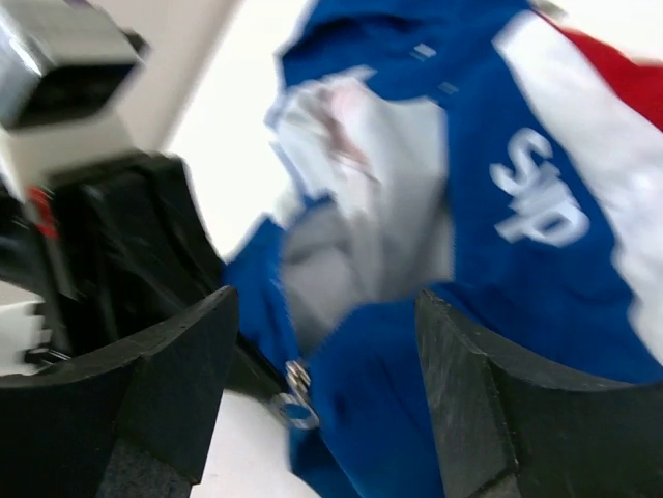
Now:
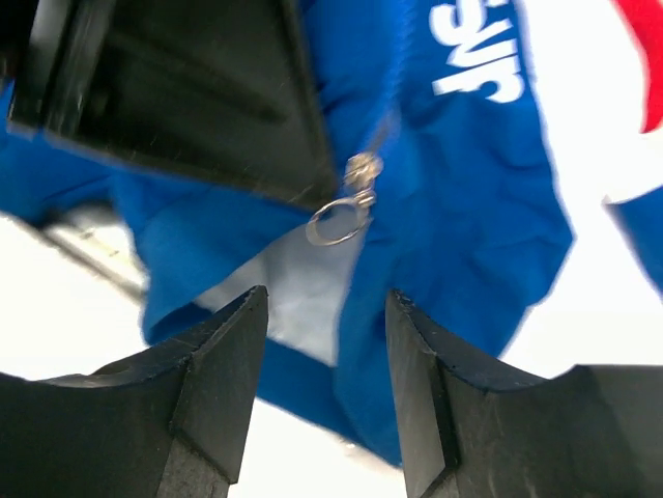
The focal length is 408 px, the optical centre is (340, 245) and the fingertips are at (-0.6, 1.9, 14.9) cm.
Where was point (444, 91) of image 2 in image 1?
[507, 234]
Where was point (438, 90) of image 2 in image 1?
[501, 232]
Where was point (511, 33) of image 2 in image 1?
[563, 176]
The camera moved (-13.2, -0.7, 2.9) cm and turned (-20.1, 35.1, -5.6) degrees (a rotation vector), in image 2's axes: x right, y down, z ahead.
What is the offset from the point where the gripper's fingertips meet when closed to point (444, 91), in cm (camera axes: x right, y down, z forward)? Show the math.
Same point in image 1: (507, 234)
Lens distortion: small
Corrected for the turn = (507, 234) rotated by (20.1, -35.1, 5.6) degrees = (255, 88)
Shift in x = 255 - 444 = -189 px
Pixels from centre = 255 - 340 = -85 px
Depth = (focal length * move right - pixels from centre * move ahead) / shift = (408 * (-13.2) - (-85) * 2.9) / (-189) = (-5385.6 - (-246.5)) / (-189) = -5139.1 / (-189) = 27.2 cm
Right of the camera = (x - centre x) * depth / focal length = (444 - 340) * 27.2 / 408 = 6.9 cm
Down from the camera = (y - centre y) * depth / focal length = (91 - 245) * 27.2 / 408 = -10.3 cm
From the fingertips = (right, down, depth) - fingertips = (6.9, -10.3, 27.2) - (-0.6, 1.9, 14.9) = (7.5, -12.2, 12.3) cm
Would closing now pinch that exact spot? no
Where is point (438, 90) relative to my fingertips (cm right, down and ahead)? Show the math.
Same point in image 1: (501, 232)
Lens distortion: small
Corrected for the turn = (501, 232) rotated by (20.1, -35.1, 5.6) degrees = (249, 84)
Shift in x = 249 - 438 = -189 px
Pixels from centre = 249 - 340 = -91 px
Depth = (focal length * move right - pixels from centre * move ahead) / shift = (408 * (-13.2) - (-91) * 2.9) / (-189) = (-5385.6 - (-263.9)) / (-189) = -5121.7 / (-189) = 27.1 cm
Right of the camera = (x - centre x) * depth / focal length = (438 - 340) * 27.1 / 408 = 6.5 cm
Down from the camera = (y - centre y) * depth / focal length = (90 - 245) * 27.1 / 408 = -10.3 cm
From the fingertips = (right, down, depth) - fingertips = (6.5, -10.3, 27.1) - (-0.6, 1.9, 14.9) = (7.1, -12.2, 12.2) cm
Would closing now pinch that exact spot? no
